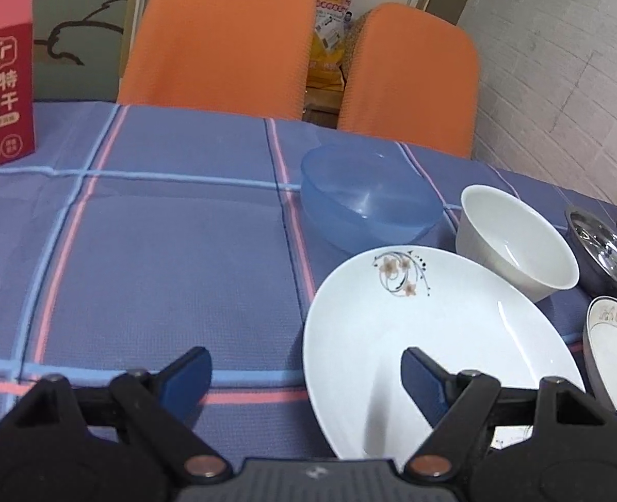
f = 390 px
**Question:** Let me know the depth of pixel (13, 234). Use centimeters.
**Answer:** The depth is 18.4 cm.

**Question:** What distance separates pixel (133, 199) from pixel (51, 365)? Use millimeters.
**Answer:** Somewhere around 127 mm.

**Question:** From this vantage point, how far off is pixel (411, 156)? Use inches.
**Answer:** The camera is 15.9 in from pixel (411, 156).

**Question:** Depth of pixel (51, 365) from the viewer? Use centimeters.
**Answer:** It's about 14.2 cm away.

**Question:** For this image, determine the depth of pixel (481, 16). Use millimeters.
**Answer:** It's about 1009 mm away.

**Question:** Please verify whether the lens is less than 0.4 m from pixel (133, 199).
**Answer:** yes

